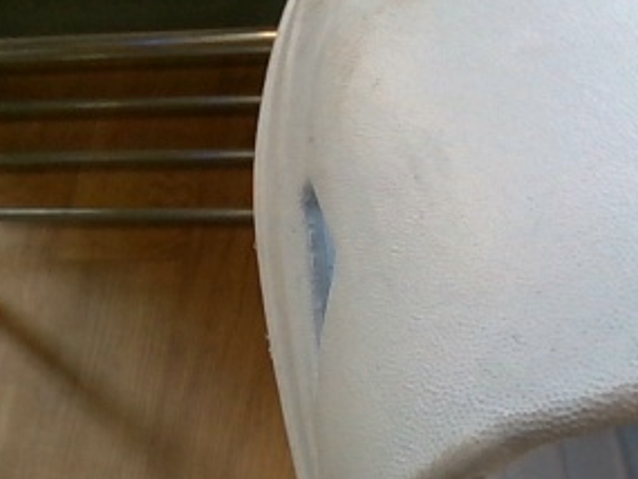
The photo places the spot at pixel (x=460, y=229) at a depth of 0.086 m.
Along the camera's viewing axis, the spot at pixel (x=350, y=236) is 0.098 m out.
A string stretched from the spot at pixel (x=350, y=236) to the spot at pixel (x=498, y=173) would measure 0.018 m.
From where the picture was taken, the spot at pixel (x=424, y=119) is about 0.096 m away.
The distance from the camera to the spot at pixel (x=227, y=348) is 0.635 m.
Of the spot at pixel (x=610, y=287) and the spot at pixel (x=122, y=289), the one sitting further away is the spot at pixel (x=122, y=289).
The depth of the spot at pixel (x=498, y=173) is 0.087 m.
